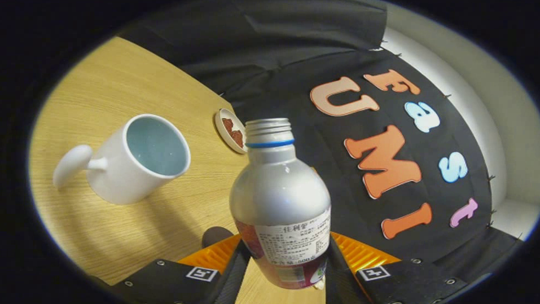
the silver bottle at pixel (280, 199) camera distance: 8.9 centimeters.
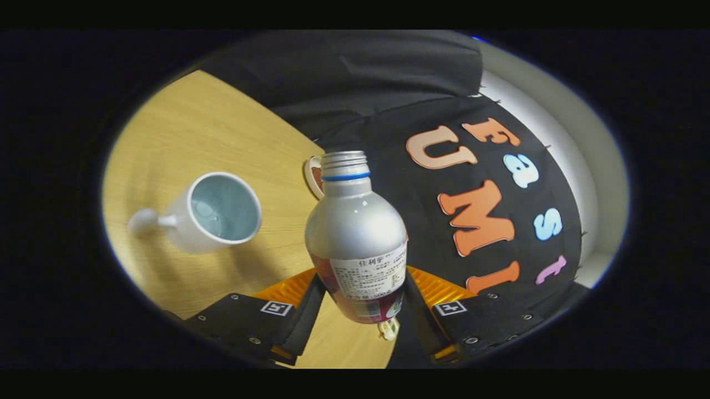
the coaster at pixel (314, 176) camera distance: 51.3 centimeters.
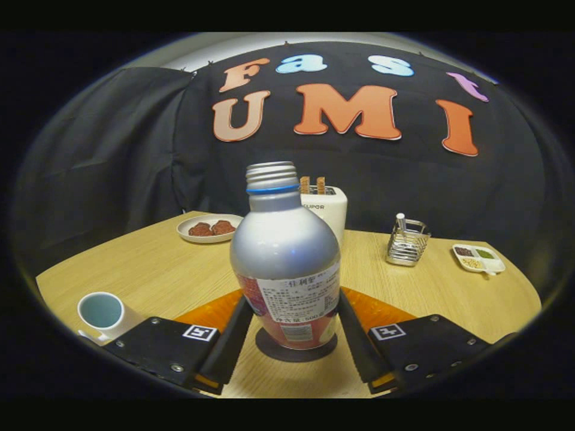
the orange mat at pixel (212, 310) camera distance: 10.3 centimeters.
